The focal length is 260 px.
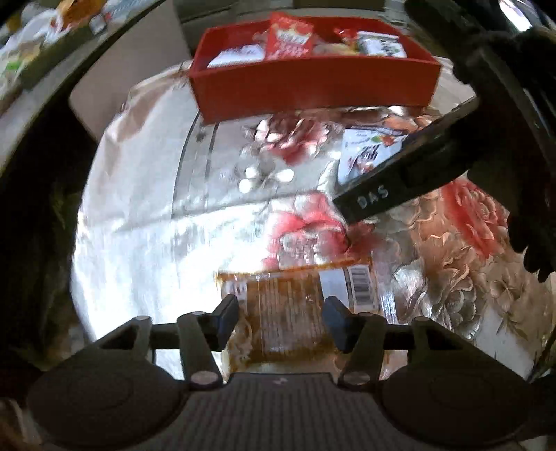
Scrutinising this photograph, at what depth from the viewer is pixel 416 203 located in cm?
21.3

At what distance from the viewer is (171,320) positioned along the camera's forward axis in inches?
7.37

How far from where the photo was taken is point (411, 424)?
0.039m

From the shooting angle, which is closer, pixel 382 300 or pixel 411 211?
pixel 382 300

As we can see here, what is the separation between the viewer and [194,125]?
271 mm

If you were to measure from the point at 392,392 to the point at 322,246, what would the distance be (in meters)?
0.156

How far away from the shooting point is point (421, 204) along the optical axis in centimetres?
21.3

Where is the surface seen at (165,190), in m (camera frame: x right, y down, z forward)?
(-0.113, -0.049, 0.234)

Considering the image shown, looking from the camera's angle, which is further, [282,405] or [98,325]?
[98,325]

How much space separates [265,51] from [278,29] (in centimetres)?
4.5

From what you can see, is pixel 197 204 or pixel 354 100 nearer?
pixel 197 204

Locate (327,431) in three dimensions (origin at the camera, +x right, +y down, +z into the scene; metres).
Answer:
(0.010, 0.039, 0.042)

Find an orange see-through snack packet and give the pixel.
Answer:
(288,305)

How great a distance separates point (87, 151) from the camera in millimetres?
260

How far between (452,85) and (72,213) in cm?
61.2

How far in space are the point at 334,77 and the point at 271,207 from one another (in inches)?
6.14

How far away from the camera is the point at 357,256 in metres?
0.199

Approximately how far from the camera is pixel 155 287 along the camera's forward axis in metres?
0.198
